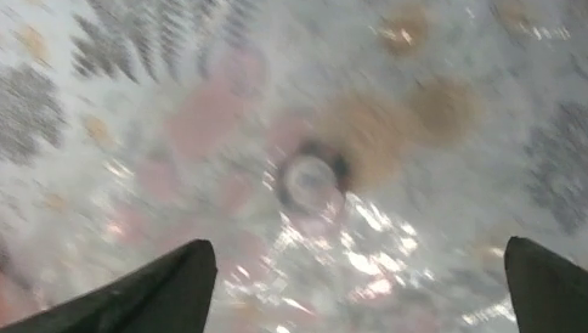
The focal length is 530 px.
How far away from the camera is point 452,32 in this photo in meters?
0.220

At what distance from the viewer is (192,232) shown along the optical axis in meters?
0.300

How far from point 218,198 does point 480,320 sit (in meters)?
0.149

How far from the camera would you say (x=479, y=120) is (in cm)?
22.3

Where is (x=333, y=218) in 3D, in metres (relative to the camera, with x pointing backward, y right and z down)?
(-0.263, 0.020, 0.026)

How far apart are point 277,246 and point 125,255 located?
0.332ft

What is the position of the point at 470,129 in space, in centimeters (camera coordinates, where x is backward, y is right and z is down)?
(-22.6, 7.8, -1.6)

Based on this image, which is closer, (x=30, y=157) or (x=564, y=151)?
(x=564, y=151)

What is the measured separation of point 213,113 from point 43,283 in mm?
178

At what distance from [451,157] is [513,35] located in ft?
0.191

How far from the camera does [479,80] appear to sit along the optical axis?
0.219 m

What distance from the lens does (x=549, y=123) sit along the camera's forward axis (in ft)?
0.692

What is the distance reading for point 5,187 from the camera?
0.351 m

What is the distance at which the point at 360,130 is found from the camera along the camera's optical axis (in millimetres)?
247

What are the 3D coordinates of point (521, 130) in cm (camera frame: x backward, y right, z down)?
(-21.6, 9.8, -1.6)

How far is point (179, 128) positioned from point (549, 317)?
220 mm

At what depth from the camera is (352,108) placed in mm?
246

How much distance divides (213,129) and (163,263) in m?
0.159

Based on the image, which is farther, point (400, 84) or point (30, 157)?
point (30, 157)

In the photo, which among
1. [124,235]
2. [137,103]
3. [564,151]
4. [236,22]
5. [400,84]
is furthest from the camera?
[124,235]

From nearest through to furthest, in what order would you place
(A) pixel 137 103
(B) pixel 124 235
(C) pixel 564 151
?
(C) pixel 564 151 → (A) pixel 137 103 → (B) pixel 124 235

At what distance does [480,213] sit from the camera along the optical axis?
0.232m

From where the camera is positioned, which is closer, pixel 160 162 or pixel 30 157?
pixel 160 162
